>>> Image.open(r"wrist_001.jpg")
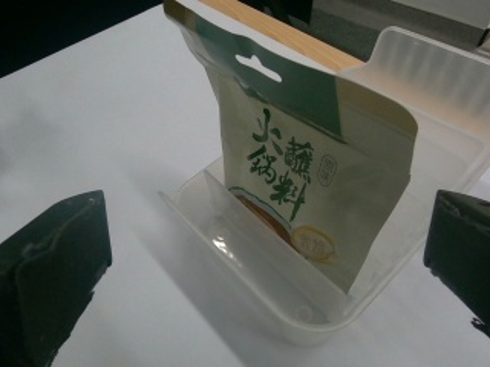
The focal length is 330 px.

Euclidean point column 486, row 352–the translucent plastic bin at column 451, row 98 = 18 cm.
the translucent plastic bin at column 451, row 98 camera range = 26 cm.
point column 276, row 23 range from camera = 49 cm.
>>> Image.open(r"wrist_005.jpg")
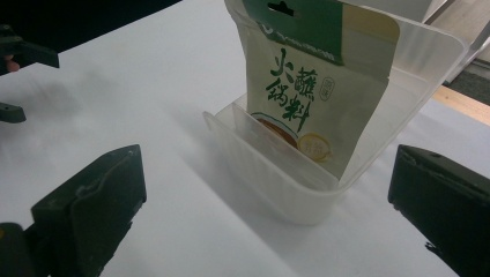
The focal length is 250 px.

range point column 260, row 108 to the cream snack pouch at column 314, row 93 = 6 cm.
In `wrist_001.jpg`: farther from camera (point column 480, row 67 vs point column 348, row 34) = Point column 348, row 34.
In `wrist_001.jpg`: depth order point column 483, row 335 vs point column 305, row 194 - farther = Point column 483, row 335.
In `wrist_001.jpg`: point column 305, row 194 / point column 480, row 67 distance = 17 cm.
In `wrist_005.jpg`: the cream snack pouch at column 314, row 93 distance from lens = 18 cm.
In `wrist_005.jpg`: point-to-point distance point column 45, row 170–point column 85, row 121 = 8 cm.
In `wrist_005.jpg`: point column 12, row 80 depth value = 41 cm.
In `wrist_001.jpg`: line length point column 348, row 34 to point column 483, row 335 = 151 cm.
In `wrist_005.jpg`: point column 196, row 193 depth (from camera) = 26 cm.
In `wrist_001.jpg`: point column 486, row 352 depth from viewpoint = 21 cm.
